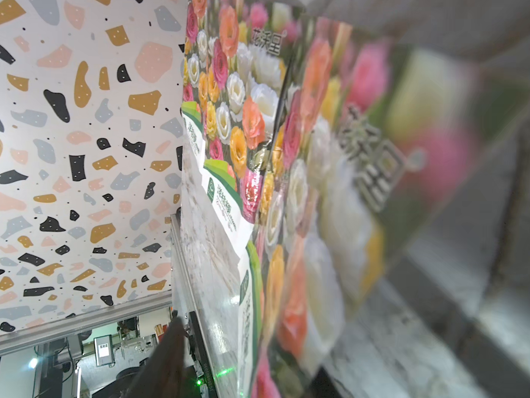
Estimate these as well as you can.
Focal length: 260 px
Report fingertip-to-flower seed packet at (x=240, y=58) range.
[A] 30 centimetres
[B] 15 centimetres

B

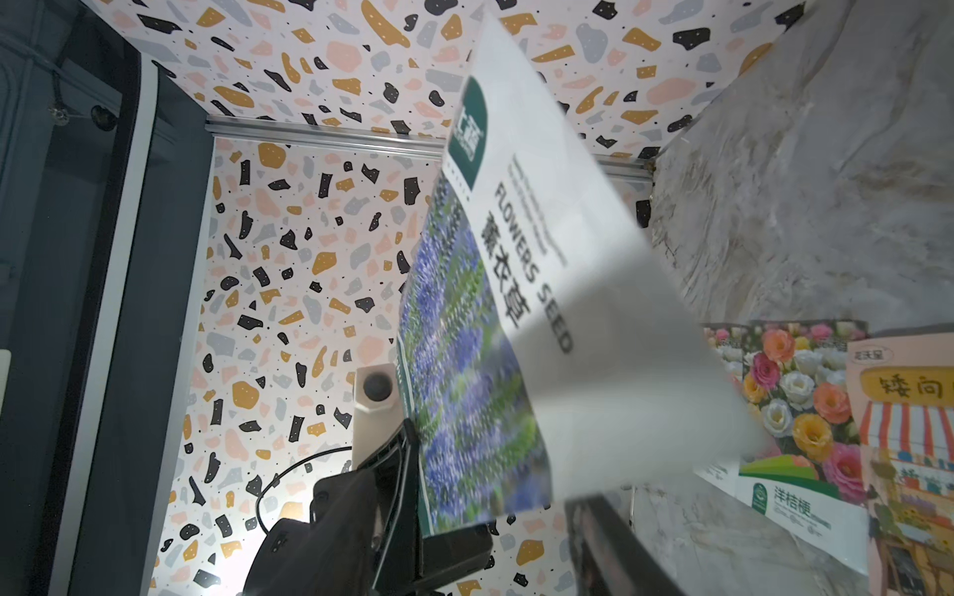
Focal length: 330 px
Report fingertip-to-flower seed packet at (x=783, y=358) range.
[A] 79 centimetres
[B] 38 centimetres

B

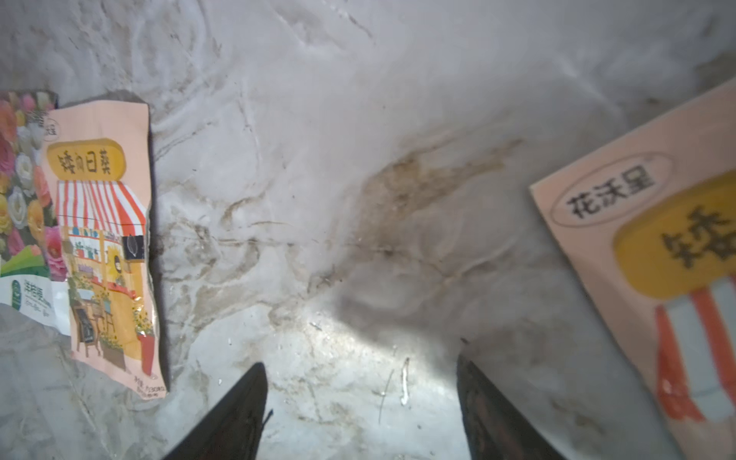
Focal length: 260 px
Report fingertip-to-packet at (x=96, y=141) range.
[A] 20 centimetres
[B] 30 centimetres

A

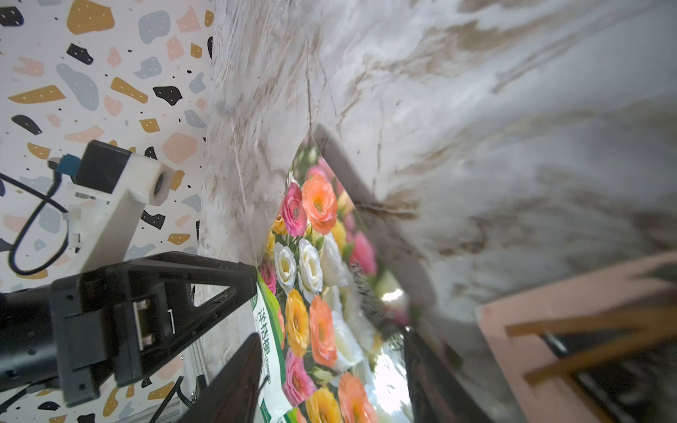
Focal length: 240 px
Report fingertip-to-glossy flower packet range. (Unit: cm) No need to be exact.

3 centimetres.

